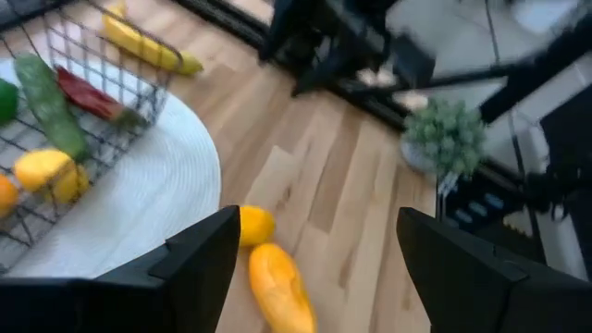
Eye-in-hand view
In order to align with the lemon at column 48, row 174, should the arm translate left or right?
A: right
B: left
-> B
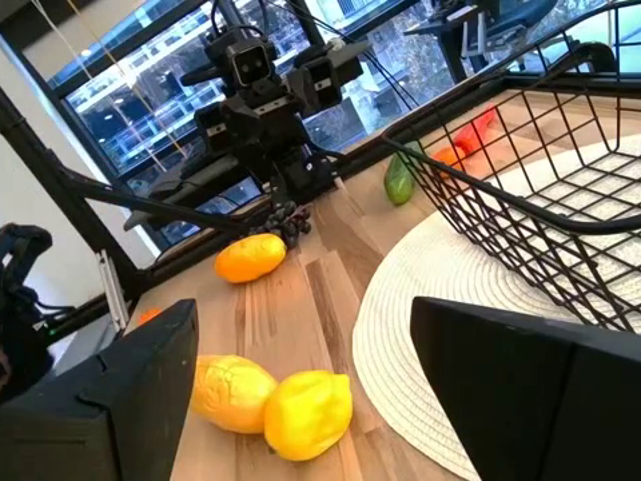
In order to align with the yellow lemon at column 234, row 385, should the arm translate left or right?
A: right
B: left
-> B
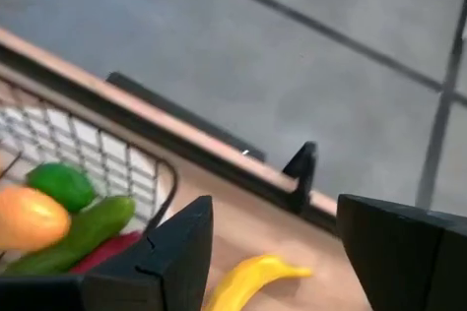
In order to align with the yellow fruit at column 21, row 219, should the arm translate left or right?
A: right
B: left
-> B
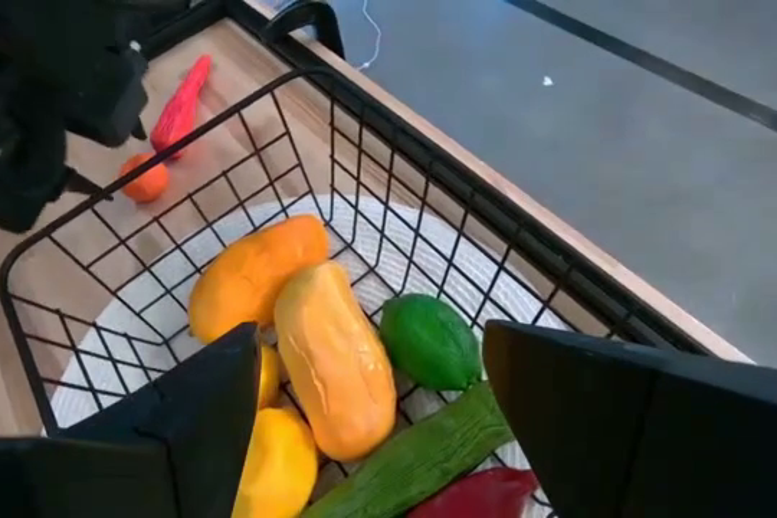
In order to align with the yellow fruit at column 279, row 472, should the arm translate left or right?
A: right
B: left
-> B
